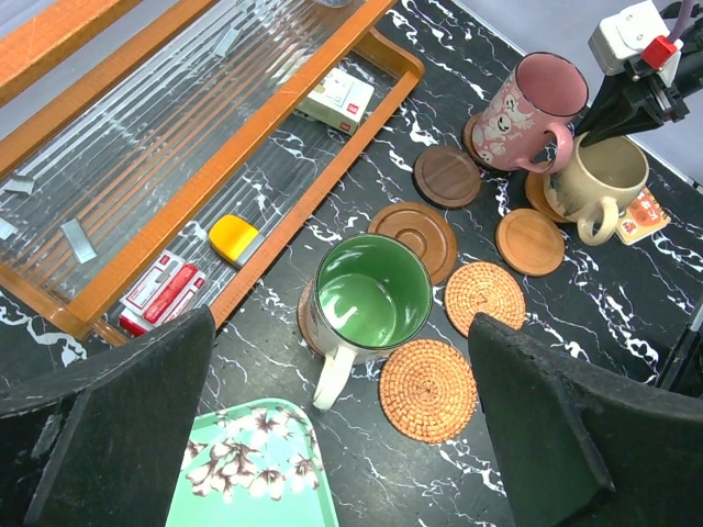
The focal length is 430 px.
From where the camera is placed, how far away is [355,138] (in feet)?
1.708

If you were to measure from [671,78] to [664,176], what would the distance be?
0.295m

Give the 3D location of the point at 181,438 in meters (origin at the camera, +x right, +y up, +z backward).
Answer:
(-0.046, -0.049, -0.123)

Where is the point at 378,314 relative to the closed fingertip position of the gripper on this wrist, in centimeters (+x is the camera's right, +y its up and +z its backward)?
(3.9, -3.3, -31.3)

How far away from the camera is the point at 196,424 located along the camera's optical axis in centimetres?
40.4

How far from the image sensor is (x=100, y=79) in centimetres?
34.2

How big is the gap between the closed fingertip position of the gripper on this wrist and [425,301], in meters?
0.232

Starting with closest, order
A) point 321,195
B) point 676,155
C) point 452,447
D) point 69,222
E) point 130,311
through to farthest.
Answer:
point 69,222, point 130,311, point 452,447, point 321,195, point 676,155

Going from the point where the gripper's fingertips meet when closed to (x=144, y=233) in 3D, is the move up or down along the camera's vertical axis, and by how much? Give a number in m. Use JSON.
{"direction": "up", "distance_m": 0.043}

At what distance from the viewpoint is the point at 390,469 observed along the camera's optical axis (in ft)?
1.412

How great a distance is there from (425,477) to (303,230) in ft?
0.962

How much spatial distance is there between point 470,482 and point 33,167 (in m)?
0.481

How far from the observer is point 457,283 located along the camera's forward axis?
1.646 feet

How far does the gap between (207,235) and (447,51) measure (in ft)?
1.435

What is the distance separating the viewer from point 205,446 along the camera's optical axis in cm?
40.7

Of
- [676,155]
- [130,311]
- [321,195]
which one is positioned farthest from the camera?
[676,155]

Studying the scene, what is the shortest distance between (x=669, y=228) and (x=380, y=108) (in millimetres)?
429

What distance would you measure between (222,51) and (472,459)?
464 millimetres

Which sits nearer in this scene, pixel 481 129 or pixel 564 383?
pixel 564 383

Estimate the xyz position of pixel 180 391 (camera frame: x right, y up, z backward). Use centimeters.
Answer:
(-4.6, -3.5, -12.2)

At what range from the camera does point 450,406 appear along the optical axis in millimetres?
454

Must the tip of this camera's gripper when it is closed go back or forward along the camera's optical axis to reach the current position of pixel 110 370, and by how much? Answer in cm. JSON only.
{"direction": "back", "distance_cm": 5.9}

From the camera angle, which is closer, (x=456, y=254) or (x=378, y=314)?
(x=378, y=314)

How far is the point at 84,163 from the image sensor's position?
326 mm

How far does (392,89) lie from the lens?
55.4 cm

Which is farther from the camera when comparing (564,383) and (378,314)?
(378,314)

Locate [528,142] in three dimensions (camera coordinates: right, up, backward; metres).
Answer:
(0.212, 0.142, -0.490)
